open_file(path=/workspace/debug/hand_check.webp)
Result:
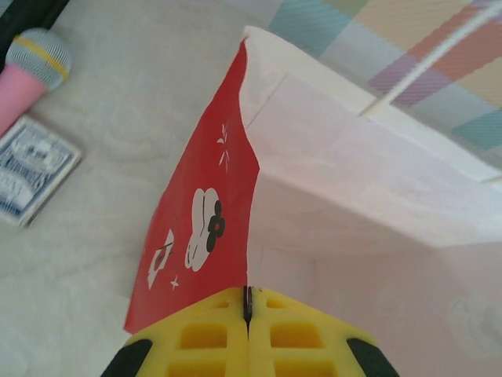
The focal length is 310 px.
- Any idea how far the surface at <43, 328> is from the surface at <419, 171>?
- 35.4 cm.
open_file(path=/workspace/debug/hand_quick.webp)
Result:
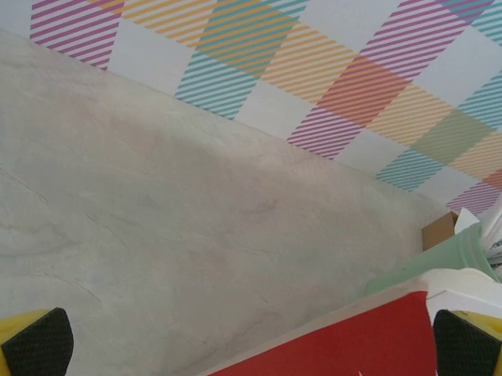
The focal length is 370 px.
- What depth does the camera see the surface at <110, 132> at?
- 40.7 cm.
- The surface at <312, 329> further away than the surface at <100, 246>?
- No.
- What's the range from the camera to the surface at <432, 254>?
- 39.5 cm.
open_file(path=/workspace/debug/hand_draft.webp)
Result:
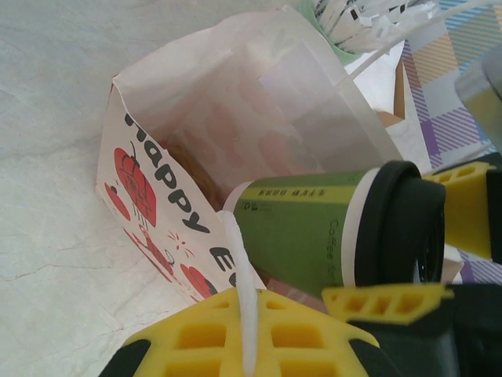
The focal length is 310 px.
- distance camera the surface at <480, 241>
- 16.3 cm.
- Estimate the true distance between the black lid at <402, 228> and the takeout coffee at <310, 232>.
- 4.2 cm.
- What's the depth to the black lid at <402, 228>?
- 13.2 cm.
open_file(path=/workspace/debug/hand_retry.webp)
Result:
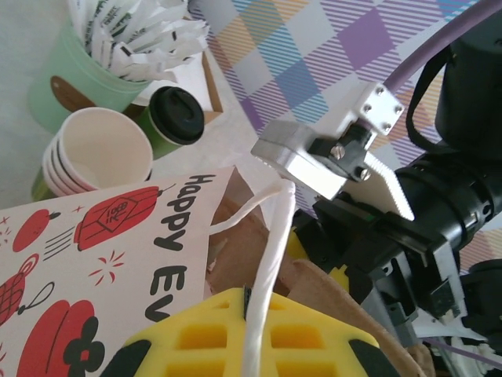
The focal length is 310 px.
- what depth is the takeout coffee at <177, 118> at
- 42.1 cm.
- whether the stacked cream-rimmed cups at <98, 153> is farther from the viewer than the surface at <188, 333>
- Yes.
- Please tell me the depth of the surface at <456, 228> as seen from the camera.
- 17.2 cm.
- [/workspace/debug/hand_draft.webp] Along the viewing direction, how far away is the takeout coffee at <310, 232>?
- 15.5 cm.
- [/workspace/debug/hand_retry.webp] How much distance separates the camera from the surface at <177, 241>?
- 15.1 cm.
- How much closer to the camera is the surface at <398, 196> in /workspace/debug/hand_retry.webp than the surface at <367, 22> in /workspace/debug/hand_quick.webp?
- 26.1 cm.
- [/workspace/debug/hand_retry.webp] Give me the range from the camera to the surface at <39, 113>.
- 39.2 cm.
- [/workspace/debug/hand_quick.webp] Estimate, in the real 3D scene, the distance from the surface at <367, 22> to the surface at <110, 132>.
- 31.4 cm.
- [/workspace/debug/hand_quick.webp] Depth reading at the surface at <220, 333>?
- 33.8 cm.
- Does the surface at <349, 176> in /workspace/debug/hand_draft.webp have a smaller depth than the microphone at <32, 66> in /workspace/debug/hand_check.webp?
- Yes.
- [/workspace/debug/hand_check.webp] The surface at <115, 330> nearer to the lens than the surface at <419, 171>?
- No.
